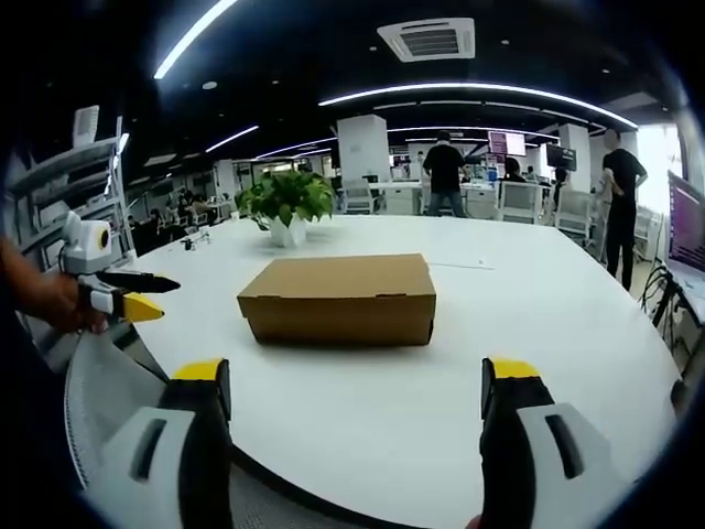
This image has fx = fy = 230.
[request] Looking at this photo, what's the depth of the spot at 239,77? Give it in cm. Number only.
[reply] 233.1
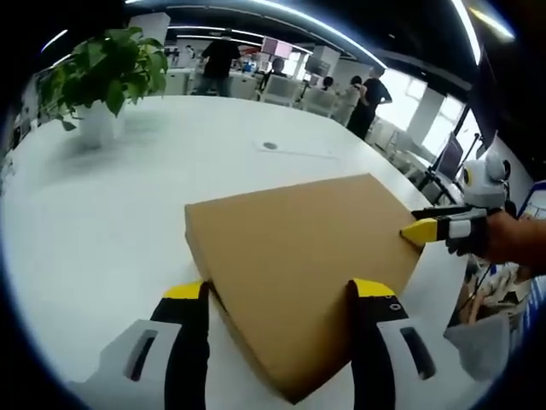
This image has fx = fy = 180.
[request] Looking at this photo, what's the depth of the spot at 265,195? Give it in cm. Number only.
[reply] 15.2
